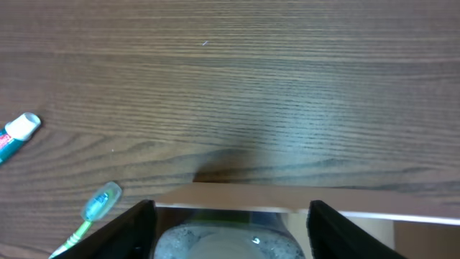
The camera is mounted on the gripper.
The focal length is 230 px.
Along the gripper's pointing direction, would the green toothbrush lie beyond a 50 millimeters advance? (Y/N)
Y
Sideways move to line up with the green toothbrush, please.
119 millimeters left, approximately.
